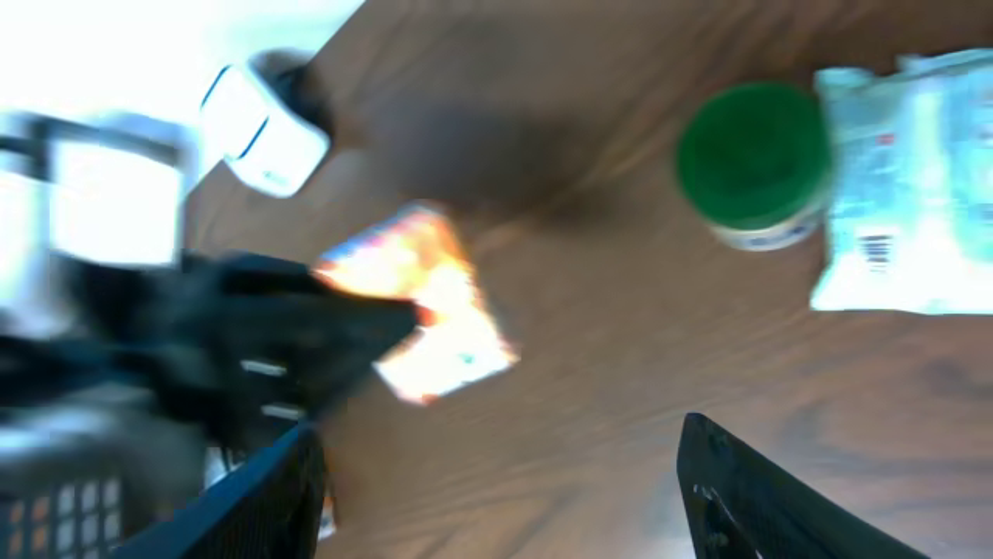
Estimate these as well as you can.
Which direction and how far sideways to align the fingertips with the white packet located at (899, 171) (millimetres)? right 196 mm
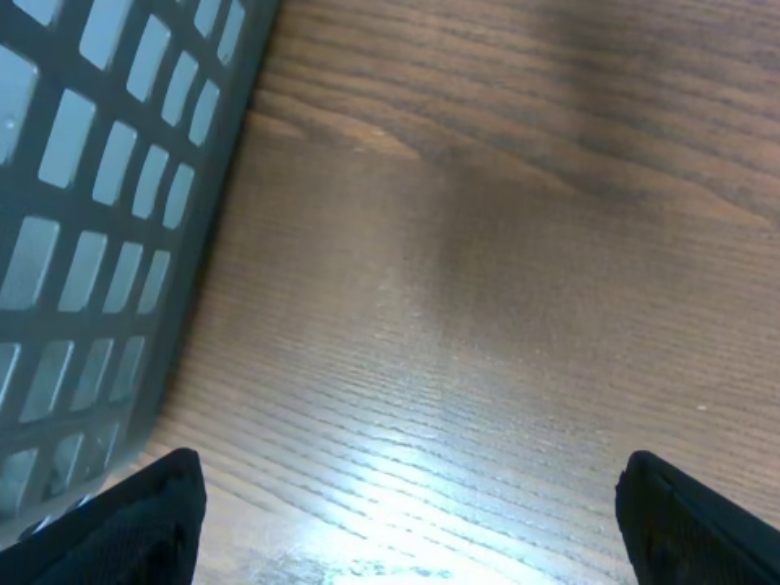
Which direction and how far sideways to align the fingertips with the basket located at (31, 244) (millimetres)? left 103 mm
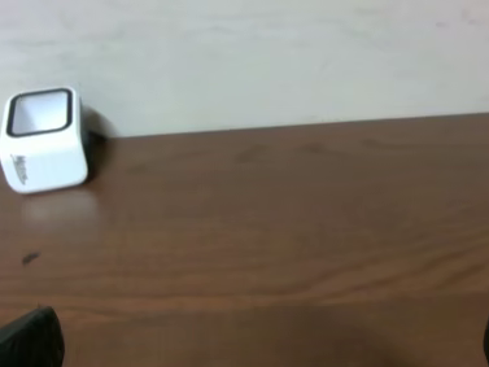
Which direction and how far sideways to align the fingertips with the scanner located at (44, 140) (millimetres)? left 245 mm
